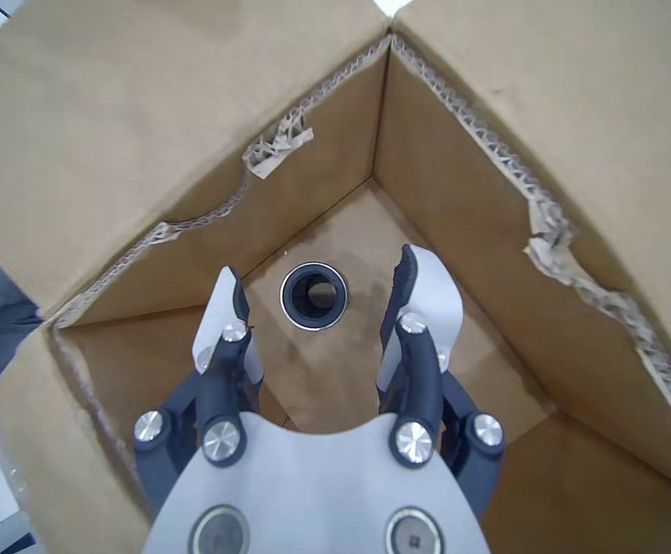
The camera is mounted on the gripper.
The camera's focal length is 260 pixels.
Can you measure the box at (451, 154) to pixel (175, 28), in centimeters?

13.8 cm

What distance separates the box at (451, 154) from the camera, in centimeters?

12.4 cm

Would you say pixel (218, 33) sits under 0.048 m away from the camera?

nope

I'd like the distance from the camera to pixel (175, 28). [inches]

3.7 in

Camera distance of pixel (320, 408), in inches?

10.1 in

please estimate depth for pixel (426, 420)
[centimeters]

6.2 cm

